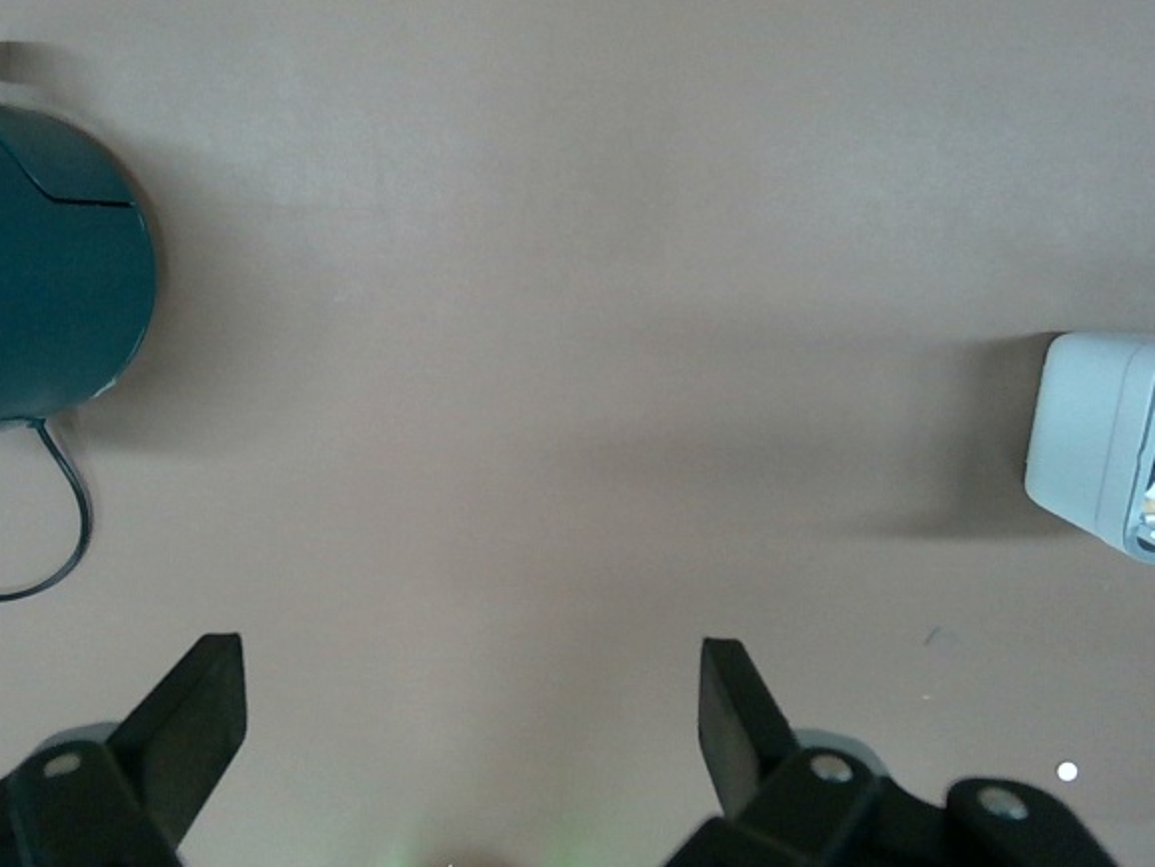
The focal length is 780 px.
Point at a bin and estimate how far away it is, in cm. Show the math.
Location: (1093, 435)
Opposite edges: (1089, 333), (1089, 533)
Span in the image = 533 - 333 = 200 px
True span ~ 14.7 cm
Depth = focal length * true span / span in the image = 780 * 14.7 / 200 = 57.3 cm
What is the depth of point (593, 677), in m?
0.665
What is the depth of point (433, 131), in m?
0.578
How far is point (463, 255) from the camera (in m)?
0.595
